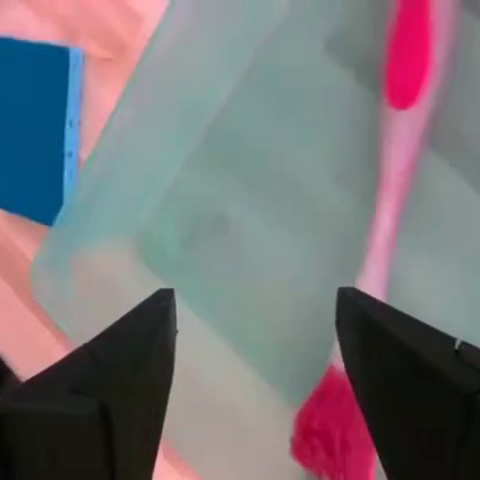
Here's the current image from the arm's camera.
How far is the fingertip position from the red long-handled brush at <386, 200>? 4.1 inches
